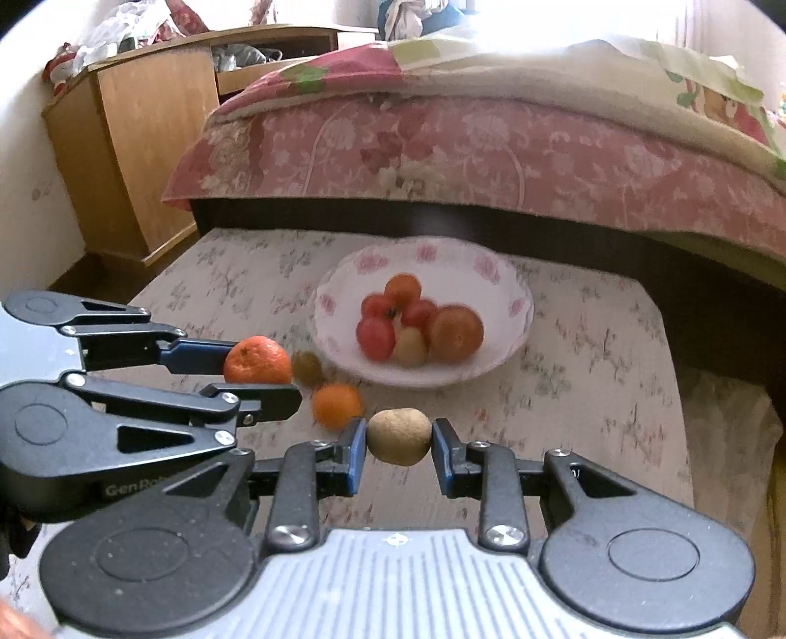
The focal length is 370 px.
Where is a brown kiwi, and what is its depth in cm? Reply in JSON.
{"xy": [399, 436], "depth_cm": 13.4}
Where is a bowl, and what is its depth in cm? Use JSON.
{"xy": [511, 295], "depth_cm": 30.0}
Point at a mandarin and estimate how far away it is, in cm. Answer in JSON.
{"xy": [257, 362], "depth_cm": 16.7}
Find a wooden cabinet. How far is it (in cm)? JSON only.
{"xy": [138, 148], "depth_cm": 60.1}
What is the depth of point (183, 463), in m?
0.092
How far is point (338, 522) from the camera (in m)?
0.201
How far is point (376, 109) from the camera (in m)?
0.340
